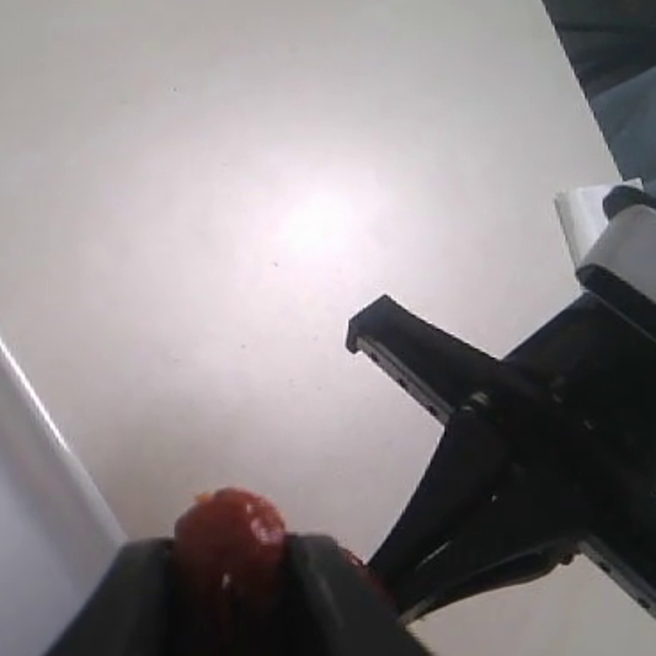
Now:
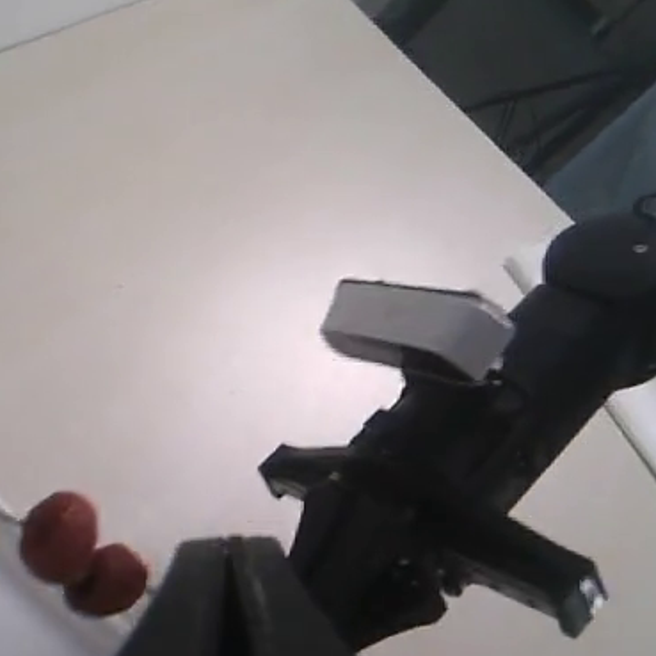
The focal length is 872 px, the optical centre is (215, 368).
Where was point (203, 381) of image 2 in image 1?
[246, 237]
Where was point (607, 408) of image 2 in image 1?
hidden
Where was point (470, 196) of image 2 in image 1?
[537, 110]
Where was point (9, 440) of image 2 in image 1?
[14, 245]
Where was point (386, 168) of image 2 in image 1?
[468, 47]
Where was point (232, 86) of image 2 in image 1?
out of view
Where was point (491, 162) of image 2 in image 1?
[562, 79]
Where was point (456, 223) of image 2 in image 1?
[519, 135]
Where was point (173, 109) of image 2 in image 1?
out of view
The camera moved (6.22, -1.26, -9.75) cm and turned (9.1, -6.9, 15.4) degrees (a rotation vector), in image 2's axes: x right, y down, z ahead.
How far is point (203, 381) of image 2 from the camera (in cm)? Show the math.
In image 1: (246, 237)
Lens distortion: small
Without the rotation = (246, 237) rotated by (-9.1, 6.9, -15.4) degrees = (333, 357)
Disparity in x = 333 - 203 = 130 px
Pixels from centre = 333 - 215 = 118 px
Depth = (focal length * move right - pixels from centre * move ahead) / disparity = (872 * 6.22 - 118 * (-9.75)) / 130 = (5423.84 - (-1150.5)) / 130 = 6574.34 / 130 = 50.6 cm
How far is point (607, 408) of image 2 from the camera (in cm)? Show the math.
In image 1: hidden, so can't triangulate
Depth ≈ 71.5 cm
